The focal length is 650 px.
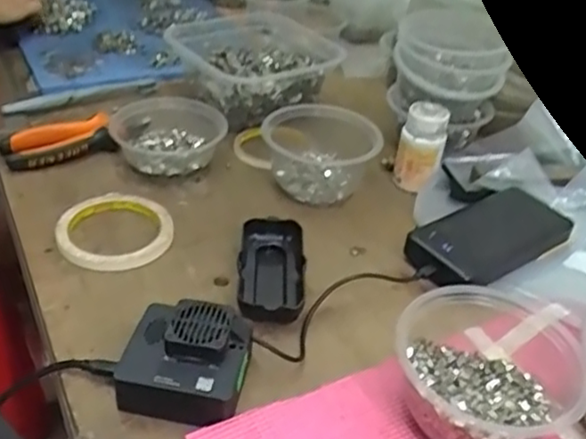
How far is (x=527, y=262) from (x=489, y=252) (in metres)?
0.037

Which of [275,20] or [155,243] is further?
[275,20]

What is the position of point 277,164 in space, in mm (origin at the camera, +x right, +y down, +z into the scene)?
(-15, -55, 637)

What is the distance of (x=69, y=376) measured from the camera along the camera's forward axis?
1.414 ft

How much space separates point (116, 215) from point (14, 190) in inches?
3.89

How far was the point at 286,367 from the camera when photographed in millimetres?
465

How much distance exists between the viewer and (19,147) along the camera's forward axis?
0.624m

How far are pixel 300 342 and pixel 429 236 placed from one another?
5.99 inches

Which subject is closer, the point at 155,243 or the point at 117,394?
the point at 117,394

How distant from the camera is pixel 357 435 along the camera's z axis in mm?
410

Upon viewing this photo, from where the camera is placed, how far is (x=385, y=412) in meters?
0.423

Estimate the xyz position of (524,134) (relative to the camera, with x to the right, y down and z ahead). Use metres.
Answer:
(0.243, -0.090, 0.680)

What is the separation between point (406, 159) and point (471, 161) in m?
0.090

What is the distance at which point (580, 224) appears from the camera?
61.5 cm

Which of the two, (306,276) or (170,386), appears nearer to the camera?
(170,386)

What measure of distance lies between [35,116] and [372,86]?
416 millimetres

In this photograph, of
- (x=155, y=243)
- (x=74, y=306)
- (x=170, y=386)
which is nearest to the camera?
(x=170, y=386)

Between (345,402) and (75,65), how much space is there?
545mm

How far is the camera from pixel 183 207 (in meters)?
0.611

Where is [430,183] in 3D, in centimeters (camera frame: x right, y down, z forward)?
(13.8, -3.6, 64.9)

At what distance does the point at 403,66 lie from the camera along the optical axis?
67.2cm

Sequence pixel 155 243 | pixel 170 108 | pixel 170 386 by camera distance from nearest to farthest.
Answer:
pixel 170 386 < pixel 155 243 < pixel 170 108

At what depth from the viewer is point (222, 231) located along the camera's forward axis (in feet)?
1.846
